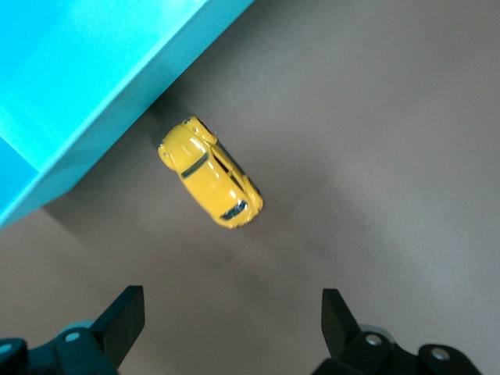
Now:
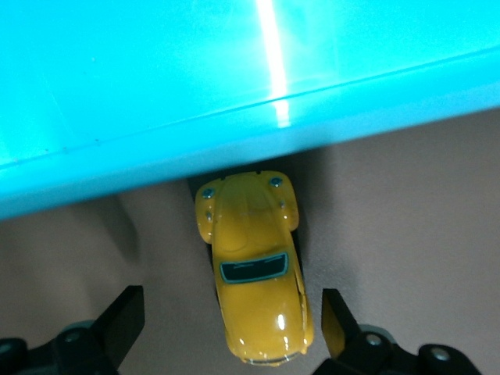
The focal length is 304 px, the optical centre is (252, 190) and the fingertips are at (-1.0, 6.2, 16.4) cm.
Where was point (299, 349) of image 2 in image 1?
[248, 200]
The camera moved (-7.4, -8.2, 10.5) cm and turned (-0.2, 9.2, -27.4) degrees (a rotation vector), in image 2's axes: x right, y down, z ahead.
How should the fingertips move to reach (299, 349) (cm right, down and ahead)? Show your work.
Same point in image 1: (248, 200)
Lens distortion: small
Without the rotation = (248, 200) rotated by (0.2, -9.2, 27.4) degrees = (197, 185)
Shift in y = 185 - 349 = -164 px
Pixels from centre = 185 - 190 = -5 px
Depth = (focal length · move down - pixels from centre · move ahead) / shift = (304 · (-8.2) - (-5) · 10.5) / (-164) = (-2492.8 - (-52.5)) / (-164) = -2440.3 / (-164) = 14.9 cm
Right of the camera = (x - centre x) · depth / focal length = (299 - 252) · 14.9 / 304 = 2.3 cm
Down from the camera = (y - centre y) · depth / focal length = (349 - 190) · 14.9 / 304 = 7.8 cm
From the fingertips = (right, down, depth) - fingertips = (2.3, 7.8, 14.9) - (-1.0, 6.2, 16.4) = (3.3, 1.6, -1.5) cm
Between the fingers? maybe
